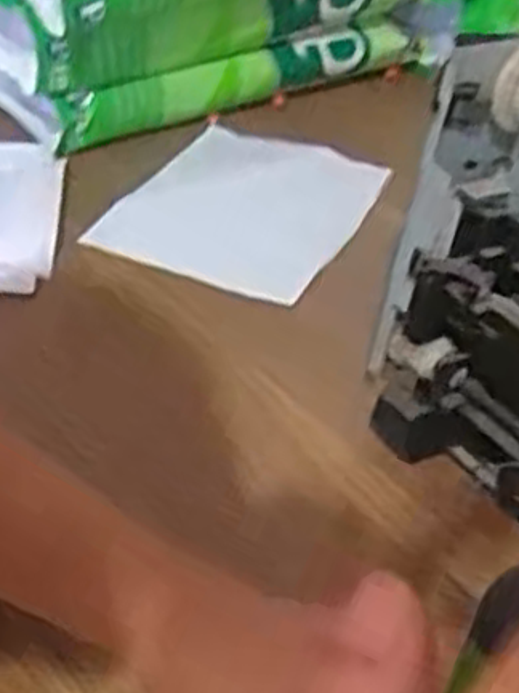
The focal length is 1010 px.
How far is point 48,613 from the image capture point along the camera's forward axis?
33.4 cm

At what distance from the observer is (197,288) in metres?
0.620

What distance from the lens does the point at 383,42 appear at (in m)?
0.871

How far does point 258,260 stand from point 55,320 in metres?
0.192

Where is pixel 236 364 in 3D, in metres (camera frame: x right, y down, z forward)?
(-0.013, 0.010, 0.569)

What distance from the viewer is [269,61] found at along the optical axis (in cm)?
81.2

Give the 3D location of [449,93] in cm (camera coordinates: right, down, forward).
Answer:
(7.7, -10.2, 43.6)

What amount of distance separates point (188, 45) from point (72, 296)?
22.9 centimetres

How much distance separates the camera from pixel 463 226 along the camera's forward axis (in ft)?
1.452

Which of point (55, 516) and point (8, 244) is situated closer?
point (55, 516)

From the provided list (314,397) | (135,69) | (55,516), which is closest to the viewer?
(55,516)

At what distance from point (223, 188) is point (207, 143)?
4.6cm

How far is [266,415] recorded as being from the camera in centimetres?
53.9

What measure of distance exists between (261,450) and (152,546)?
0.620 ft

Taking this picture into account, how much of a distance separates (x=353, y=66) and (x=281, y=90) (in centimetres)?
6.0

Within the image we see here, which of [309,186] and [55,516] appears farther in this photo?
[309,186]

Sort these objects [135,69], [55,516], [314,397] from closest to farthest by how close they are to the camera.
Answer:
[55,516] < [314,397] < [135,69]

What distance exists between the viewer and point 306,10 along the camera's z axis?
0.791 m

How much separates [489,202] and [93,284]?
0.262 m

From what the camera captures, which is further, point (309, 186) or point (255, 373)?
point (309, 186)

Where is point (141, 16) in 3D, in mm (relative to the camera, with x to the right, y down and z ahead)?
(-77, -212, 676)

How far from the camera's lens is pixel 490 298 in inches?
17.44

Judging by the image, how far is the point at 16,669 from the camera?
390 mm
